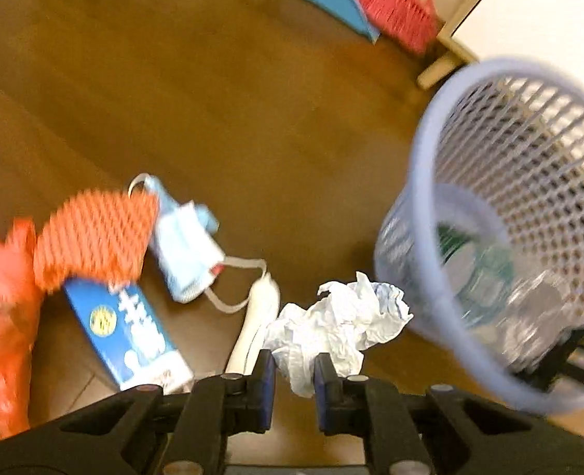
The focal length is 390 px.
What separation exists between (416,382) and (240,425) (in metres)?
0.299

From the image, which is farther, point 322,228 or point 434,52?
point 434,52

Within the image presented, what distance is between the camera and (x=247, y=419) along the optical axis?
94 mm

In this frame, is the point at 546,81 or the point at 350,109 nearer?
the point at 546,81

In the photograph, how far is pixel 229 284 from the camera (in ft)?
1.050

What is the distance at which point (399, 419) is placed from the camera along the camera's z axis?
0.075 metres

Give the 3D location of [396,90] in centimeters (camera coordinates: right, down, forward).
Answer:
(17.3, -25.0, 60.8)

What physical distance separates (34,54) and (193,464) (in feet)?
1.640

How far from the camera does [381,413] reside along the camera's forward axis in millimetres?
78

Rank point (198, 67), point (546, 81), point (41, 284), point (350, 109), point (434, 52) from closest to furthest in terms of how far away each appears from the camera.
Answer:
point (41, 284) → point (546, 81) → point (198, 67) → point (350, 109) → point (434, 52)

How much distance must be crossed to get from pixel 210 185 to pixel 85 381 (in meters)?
0.208

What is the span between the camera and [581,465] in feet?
0.154

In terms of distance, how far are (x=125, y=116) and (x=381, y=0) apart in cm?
62.4

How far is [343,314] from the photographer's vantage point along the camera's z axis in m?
0.134

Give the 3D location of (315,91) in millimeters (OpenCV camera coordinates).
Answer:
(32, -200, 506)

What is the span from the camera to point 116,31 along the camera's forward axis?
42.8 cm

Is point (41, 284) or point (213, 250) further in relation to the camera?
point (213, 250)

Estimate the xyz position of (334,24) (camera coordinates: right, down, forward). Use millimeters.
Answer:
(78, -407, 660)

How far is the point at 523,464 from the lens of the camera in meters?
0.052

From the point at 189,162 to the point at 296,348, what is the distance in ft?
0.924

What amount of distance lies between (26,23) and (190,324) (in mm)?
475

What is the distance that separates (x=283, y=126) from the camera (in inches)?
17.44

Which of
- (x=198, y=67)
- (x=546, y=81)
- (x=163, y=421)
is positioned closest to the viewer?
(x=163, y=421)
